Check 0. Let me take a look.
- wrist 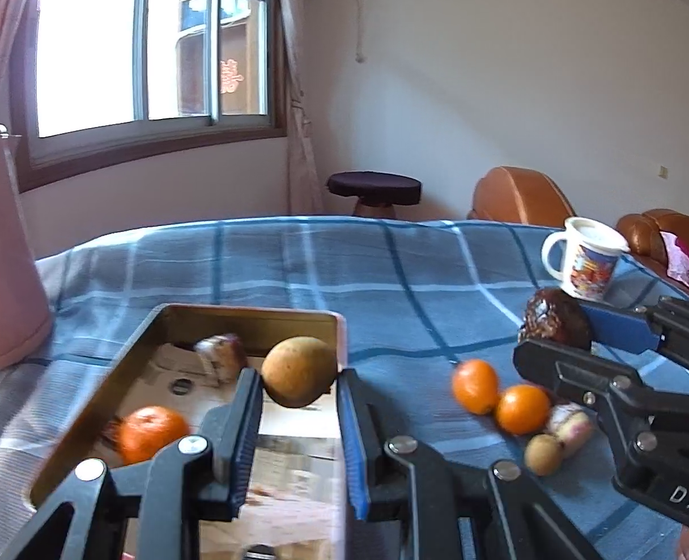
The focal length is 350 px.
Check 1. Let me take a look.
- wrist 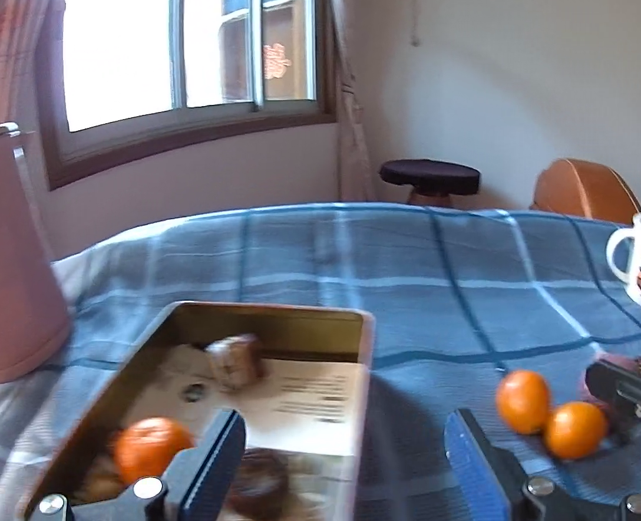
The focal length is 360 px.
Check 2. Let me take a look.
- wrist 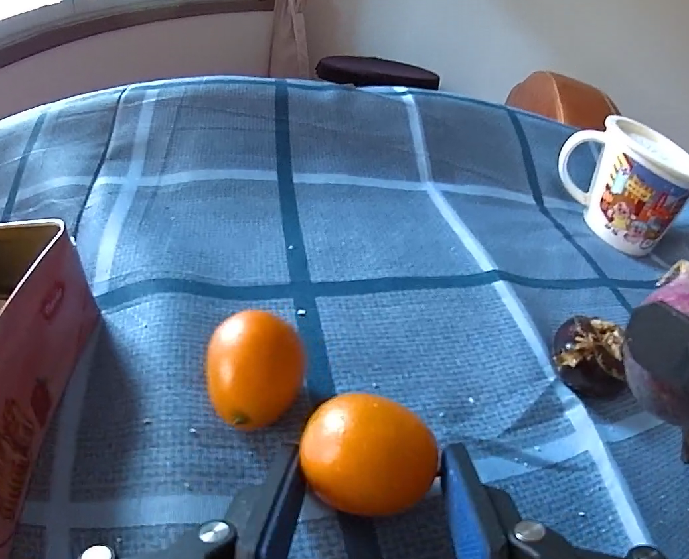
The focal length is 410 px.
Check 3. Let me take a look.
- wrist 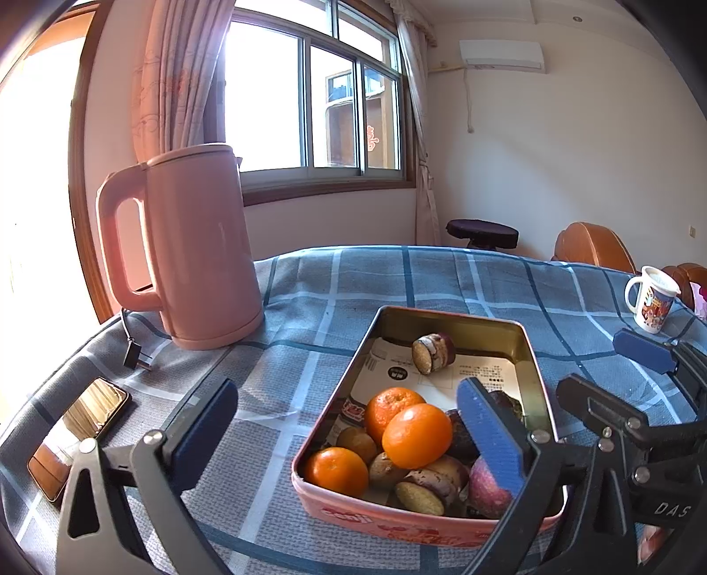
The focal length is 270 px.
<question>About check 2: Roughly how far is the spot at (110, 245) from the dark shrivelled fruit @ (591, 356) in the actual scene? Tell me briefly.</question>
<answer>Close to 24.5 cm.</answer>
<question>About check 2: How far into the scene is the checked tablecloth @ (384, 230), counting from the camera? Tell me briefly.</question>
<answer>Around 24.0 cm.</answer>
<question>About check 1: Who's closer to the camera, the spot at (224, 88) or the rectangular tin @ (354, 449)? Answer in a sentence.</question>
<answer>The rectangular tin @ (354, 449) is in front.</answer>
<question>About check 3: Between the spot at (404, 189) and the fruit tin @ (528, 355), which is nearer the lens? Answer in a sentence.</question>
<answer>The closer one is the fruit tin @ (528, 355).</answer>
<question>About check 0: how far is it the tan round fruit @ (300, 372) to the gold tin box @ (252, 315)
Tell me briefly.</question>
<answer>Looks like 16.0 cm.</answer>
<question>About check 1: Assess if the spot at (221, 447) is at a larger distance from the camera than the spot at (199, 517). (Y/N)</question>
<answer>Y</answer>
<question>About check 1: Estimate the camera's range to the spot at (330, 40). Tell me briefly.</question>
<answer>Roughly 204.2 cm from the viewpoint.</answer>
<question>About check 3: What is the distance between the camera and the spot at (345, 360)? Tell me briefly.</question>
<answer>Depth: 26.4 cm.</answer>
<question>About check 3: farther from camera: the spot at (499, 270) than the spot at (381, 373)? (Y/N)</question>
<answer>Y</answer>
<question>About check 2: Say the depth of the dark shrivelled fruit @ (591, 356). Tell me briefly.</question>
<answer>Roughly 15.0 cm.</answer>
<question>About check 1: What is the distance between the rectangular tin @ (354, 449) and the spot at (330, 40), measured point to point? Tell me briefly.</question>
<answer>Somewhere around 244.6 cm.</answer>
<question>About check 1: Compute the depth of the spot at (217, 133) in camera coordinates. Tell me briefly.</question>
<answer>Depth: 143.0 cm.</answer>
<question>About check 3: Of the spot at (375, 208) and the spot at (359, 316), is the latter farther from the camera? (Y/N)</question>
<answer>N</answer>
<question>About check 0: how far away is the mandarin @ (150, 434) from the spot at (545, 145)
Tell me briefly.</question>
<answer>approx 271.5 cm</answer>
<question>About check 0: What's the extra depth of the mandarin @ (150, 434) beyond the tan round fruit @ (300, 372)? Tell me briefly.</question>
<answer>About 4.0 cm further away.</answer>
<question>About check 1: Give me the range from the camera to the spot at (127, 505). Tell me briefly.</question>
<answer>Roughly 5.8 cm.</answer>
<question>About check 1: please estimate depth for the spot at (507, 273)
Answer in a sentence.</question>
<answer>The depth is 35.4 cm.</answer>
